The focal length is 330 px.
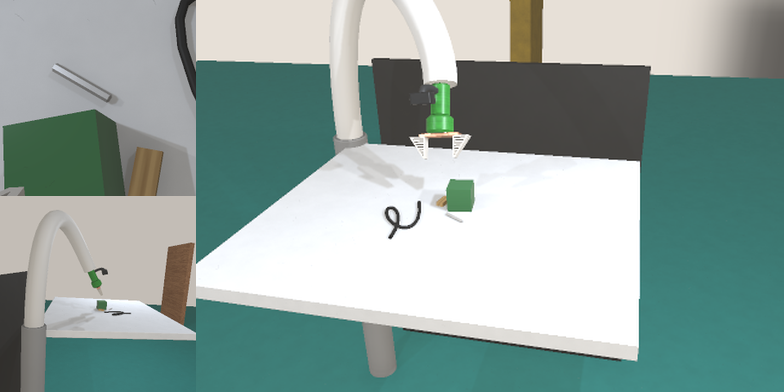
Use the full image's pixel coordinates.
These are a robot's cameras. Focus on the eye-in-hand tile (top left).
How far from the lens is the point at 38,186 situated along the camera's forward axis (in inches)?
6.71

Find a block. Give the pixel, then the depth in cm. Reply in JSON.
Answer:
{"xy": [65, 165], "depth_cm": 16.9}

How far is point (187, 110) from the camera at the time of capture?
0.207 meters

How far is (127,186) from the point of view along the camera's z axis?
0.207 meters

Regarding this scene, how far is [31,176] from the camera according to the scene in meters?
0.173
